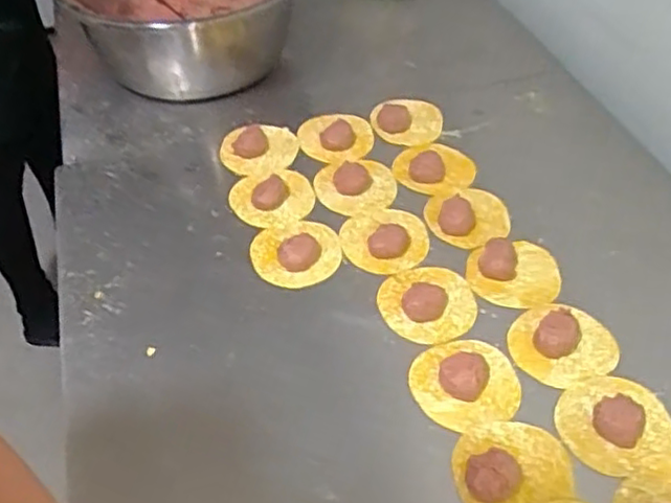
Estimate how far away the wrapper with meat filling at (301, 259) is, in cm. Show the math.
Edge pixels: (249, 255), (342, 255)
True span ≈ 8.5 cm
Span in pixels = 342 - 249 = 93 px
Focal length ≈ 710 px
Depth = focal length × true span / span in pixels = 710 × 8.5 / 93 = 64.9 cm
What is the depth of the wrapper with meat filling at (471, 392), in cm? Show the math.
Edge pixels: (408, 386), (521, 386)
True span ≈ 8.7 cm
Span in pixels = 521 - 408 = 113 px
Depth = focal length × true span / span in pixels = 710 × 8.7 / 113 = 54.7 cm
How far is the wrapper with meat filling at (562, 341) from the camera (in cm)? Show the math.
Edge pixels: (507, 348), (619, 348)
True span ≈ 9.1 cm
Span in pixels = 619 - 507 = 112 px
Depth = focal length × true span / span in pixels = 710 × 9.1 / 112 = 57.7 cm
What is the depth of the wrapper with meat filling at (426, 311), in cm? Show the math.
Edge pixels: (376, 306), (478, 306)
True span ≈ 8.7 cm
Span in pixels = 478 - 376 = 102 px
Depth = focal length × true span / span in pixels = 710 × 8.7 / 102 = 60.6 cm
